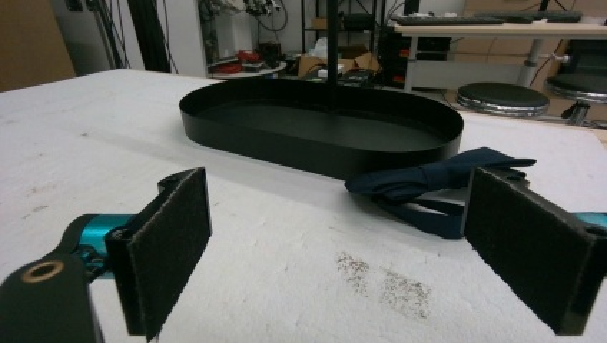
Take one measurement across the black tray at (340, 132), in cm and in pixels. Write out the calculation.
Actual size ≈ 25.0 cm
Edge pixels: (182, 114), (458, 145)
Size in pixels = √((458 - 182)² + (145 - 114)²) = 278 px
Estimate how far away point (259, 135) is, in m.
0.266
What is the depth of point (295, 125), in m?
0.349
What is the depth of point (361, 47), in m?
2.703
